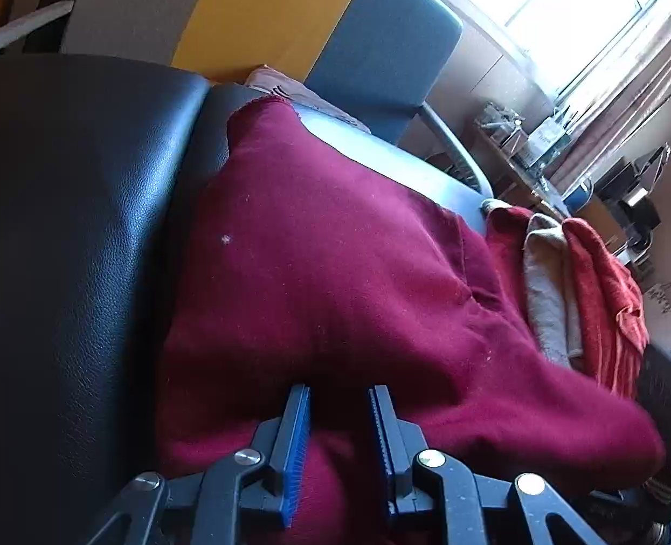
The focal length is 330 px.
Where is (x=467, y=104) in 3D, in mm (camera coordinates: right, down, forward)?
(580, -766, 1266)

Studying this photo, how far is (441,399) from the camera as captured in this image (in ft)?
0.401

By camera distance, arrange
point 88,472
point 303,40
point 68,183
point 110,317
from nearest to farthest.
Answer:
1. point 88,472
2. point 110,317
3. point 68,183
4. point 303,40

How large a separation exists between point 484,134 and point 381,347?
1.433 m

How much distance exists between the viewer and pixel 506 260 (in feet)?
1.387

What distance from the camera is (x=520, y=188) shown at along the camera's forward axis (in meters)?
1.073

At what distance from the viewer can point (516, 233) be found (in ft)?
1.474

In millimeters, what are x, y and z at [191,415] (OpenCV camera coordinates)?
(-50, 49, 100)

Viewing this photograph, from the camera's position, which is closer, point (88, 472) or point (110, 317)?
point (88, 472)

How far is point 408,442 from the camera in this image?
84 mm

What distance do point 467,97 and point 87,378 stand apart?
1553 millimetres

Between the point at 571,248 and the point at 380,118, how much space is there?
756mm

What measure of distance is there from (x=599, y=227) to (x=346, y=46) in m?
1.884

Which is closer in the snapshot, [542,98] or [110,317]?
[110,317]

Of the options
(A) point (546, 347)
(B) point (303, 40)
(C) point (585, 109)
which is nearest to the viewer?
(A) point (546, 347)

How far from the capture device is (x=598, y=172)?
1581 mm

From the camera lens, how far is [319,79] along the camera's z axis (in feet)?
2.728

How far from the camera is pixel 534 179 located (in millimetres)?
1233

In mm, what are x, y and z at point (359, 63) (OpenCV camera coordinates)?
(66, -606, 822)

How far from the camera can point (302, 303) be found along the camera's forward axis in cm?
12.1

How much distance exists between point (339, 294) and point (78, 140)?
25.2 cm

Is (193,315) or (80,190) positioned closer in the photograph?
(193,315)

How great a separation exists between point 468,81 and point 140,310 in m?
1.485
